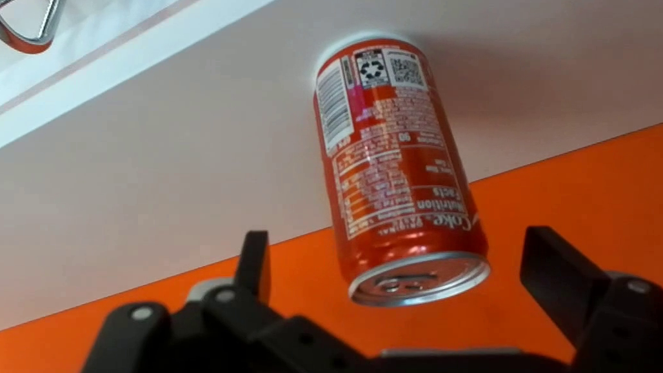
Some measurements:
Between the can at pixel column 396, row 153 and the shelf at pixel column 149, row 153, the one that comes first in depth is the can.
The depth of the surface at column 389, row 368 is 8.3 centimeters.
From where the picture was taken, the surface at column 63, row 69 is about 70.2 centimeters away.
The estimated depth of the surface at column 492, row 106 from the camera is 26.7 centimeters.
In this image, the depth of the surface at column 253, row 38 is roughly 20.1 centimeters.
